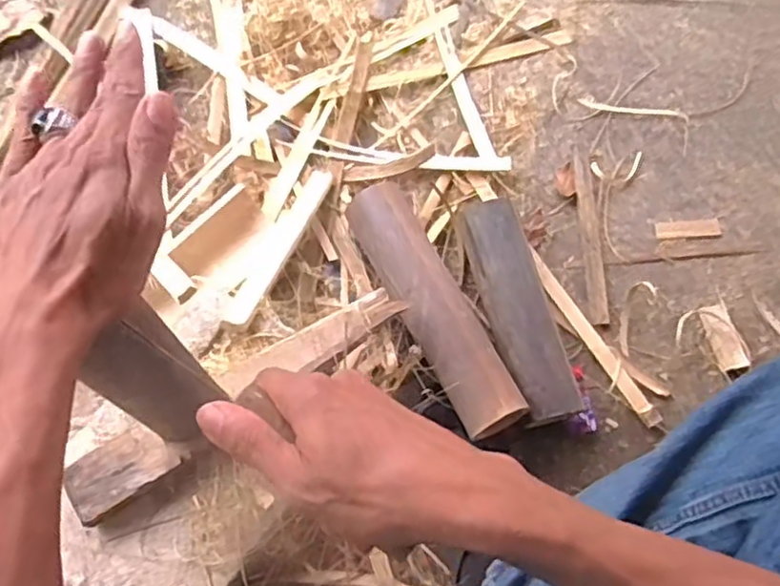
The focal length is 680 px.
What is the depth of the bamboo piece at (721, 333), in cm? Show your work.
Edges: (710, 305), (738, 370)
Real size: about 7.8 cm
Size in pixels = sqrt((738 - 710)^2 + (370 - 305)^2) = 71 px
Depth = focal length * real size / size in pixels = 680 * 7.8 / 71 = 74.7 cm
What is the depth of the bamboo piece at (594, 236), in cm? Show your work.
Edges: (580, 154), (598, 325)
Real size: about 20.1 cm
Size in pixels = sqrt((598 - 580)^2 + (325 - 154)^2) = 172 px
Depth = focal length * real size / size in pixels = 680 * 20.1 / 172 = 79.5 cm
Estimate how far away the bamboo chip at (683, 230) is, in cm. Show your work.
Edges: (654, 231), (721, 227)
Real size: about 7.9 cm
Size in pixels = sqrt((721 - 654)^2 + (231 - 227)^2) = 67 px
Depth = focal length * real size / size in pixels = 680 * 7.9 / 67 = 80.2 cm
